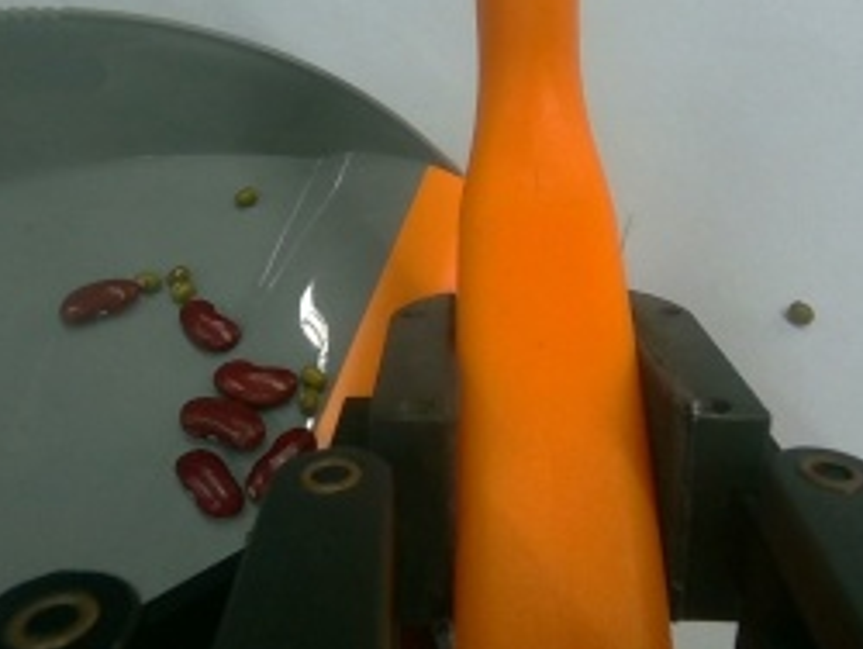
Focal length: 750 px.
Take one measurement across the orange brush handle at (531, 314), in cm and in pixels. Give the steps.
Real span ≈ 2.2 cm
Endpoints: (457, 314), (629, 314)
Apparent span = 629 - 457 = 172 px
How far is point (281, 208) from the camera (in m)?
0.180
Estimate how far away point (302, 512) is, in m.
0.065
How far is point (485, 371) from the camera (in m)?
0.089
